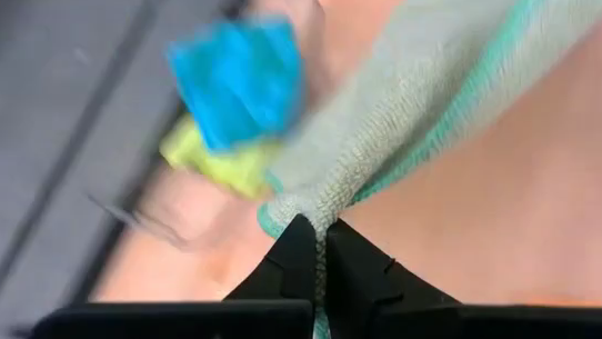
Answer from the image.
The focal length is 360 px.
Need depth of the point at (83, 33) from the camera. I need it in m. Around 1.952 meters.
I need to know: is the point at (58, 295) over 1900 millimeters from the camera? No.
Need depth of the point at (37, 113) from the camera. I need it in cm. Around 186.6 centimeters.
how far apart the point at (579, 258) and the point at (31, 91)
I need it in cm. Around 243.7 centimeters.
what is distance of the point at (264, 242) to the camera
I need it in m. Around 0.376 meters.
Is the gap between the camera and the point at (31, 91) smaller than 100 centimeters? No.
